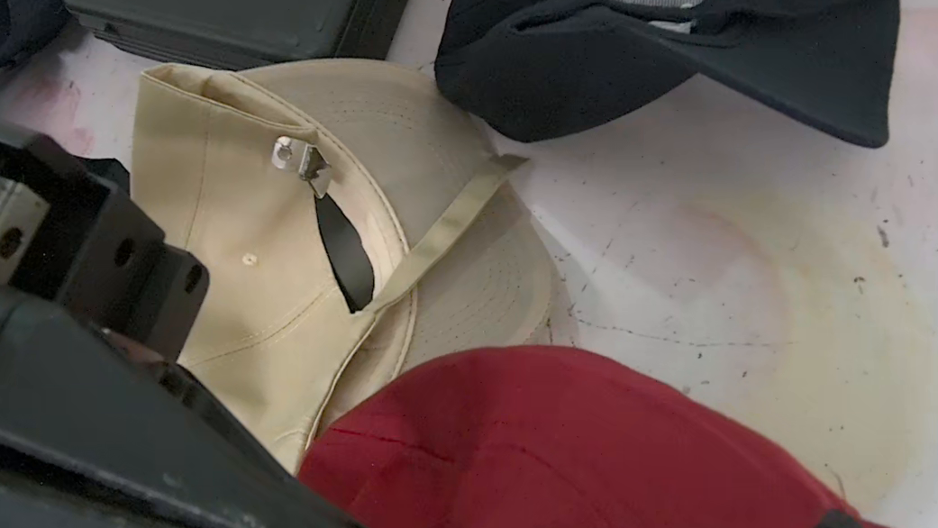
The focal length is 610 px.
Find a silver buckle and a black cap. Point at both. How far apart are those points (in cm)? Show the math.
Silver buckle: pixel (297, 155), depth ≈ 30.2 cm
Black cap: pixel (555, 57), depth ≈ 24.0 cm
Offset in the image plane ≈ 11.6 cm
Depth offset = 30.2 - 24.0 = 6.2 cm
Total distance = sqrt(offset in the image plane^2 + depth offset^2) = sqrt(11.6^2 + 6.2^2) = 13.2 cm
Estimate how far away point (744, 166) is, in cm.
30.7
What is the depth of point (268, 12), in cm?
35.1
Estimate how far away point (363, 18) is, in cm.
34.8
